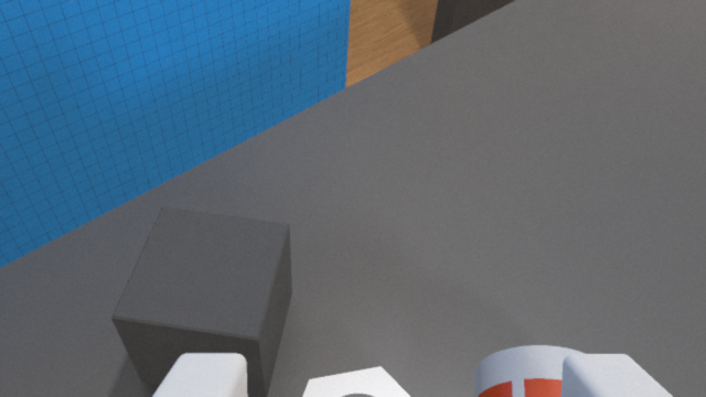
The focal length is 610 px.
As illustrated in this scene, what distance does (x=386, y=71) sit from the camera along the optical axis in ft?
0.876

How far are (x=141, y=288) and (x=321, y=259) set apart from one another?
0.065 m

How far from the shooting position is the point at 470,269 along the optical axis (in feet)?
0.653

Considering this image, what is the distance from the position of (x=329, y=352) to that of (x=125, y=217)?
3.33 inches

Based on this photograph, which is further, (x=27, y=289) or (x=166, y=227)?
(x=27, y=289)

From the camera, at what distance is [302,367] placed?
0.173 metres

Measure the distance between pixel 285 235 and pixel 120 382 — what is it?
62mm

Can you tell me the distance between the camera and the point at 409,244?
0.671 ft

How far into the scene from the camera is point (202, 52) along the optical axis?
2.150ft

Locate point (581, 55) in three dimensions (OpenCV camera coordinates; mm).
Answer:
(106, -66, 283)

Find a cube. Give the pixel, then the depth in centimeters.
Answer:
[207, 293], 14.7 centimeters

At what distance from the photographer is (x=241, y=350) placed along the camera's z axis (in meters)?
0.145

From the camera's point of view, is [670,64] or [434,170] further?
[670,64]

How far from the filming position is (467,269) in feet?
0.653

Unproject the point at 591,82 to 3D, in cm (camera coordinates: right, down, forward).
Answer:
(10.5, -5.1, 27.0)

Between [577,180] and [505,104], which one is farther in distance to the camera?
[505,104]

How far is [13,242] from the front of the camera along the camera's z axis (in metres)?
0.635

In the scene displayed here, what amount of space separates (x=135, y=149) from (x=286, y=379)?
558 mm
